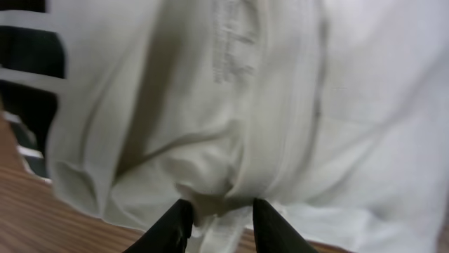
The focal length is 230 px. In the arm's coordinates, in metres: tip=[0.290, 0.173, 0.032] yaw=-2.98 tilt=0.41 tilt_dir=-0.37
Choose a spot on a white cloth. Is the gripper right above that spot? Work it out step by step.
White cloth: at (239, 100)
Going straight down, the gripper lands at: (224, 205)
Offset right in the image ~ 0.006 m
Offset up in the image ~ 0.046 m
Image right, in the arm's axes = (cos(yaw), sin(yaw)) = (cos(-2.98), sin(-2.98)) = (-0.987, -0.161)
Image up, in the arm's axes = (-sin(yaw), cos(yaw)) = (0.161, -0.987)
Move = offset right * image right + offset up * image up = 0.006 * (-0.987, -0.161) + 0.046 * (0.161, -0.987) = (0.001, -0.046) m
Target = tip + move = (0.290, 0.173) + (0.001, -0.046) = (0.291, 0.127) m
Distance to move = sqrt(0.001**2 + (-0.046)**2) = 0.046 m
Lined up (within 0.02 m)? 0.046 >= 0.02, so no
